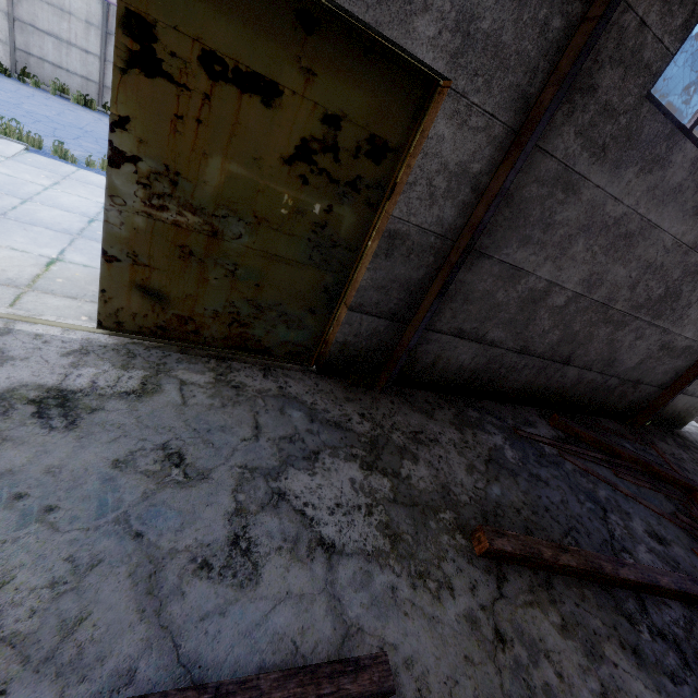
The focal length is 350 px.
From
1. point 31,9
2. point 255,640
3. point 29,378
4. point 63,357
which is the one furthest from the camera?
point 31,9

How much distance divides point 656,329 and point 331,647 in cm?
823

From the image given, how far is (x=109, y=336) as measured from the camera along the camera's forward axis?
4.25 meters

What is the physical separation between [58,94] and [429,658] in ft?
69.1

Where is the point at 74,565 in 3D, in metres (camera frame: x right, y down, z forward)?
(-1.87, 1.47, 2.38)

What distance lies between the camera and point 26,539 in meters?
2.39

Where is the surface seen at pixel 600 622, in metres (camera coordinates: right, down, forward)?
(2.68, 2.92, 3.72)

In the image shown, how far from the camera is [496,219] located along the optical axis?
4590mm

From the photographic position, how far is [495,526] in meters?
4.25

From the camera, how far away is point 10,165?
284 inches

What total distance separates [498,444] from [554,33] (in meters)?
5.30

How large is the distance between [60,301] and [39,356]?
50.2 inches

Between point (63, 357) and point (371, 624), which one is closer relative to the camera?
point (371, 624)

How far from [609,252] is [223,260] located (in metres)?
5.76

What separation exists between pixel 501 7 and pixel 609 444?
7.44 m

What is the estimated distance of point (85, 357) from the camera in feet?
12.6

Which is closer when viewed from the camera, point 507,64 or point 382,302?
point 507,64

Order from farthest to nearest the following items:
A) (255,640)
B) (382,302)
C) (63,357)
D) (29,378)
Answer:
1. (382,302)
2. (63,357)
3. (29,378)
4. (255,640)

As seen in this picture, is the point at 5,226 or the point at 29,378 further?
the point at 5,226

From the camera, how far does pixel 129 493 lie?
289 cm

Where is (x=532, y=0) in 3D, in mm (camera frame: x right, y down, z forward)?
(1737, -3294, 3299)

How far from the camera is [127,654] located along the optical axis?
2133 mm

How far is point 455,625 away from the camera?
3.08 metres
